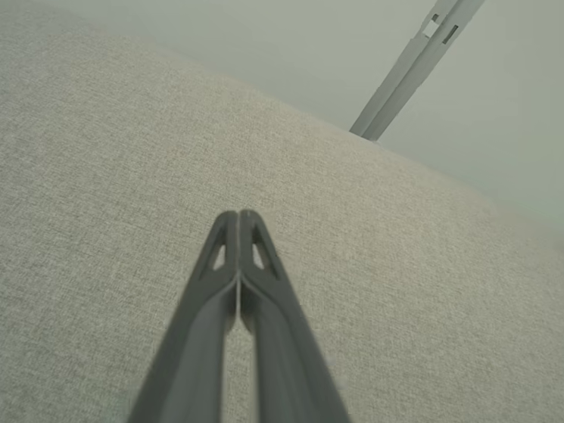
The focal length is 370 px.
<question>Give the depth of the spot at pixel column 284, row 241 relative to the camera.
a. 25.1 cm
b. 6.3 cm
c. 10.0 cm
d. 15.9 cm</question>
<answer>a</answer>
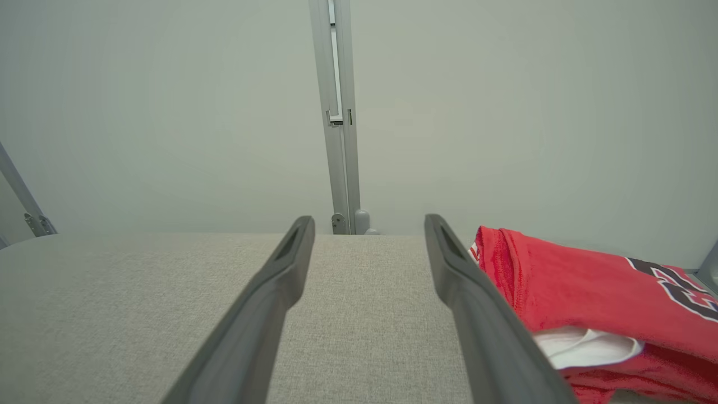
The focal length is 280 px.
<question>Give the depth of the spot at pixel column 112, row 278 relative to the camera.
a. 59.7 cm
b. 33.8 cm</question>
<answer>b</answer>
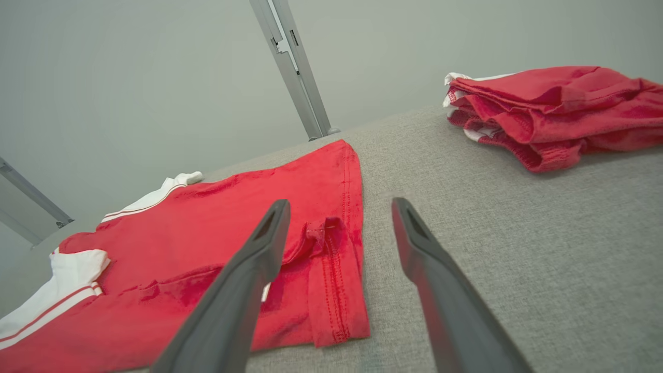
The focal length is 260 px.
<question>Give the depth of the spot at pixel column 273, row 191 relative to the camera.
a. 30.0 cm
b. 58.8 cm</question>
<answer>a</answer>
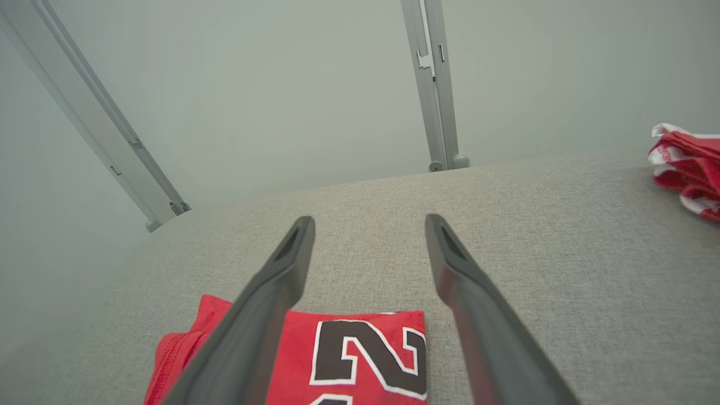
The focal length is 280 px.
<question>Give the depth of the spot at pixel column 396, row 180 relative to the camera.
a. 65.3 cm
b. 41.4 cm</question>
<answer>b</answer>
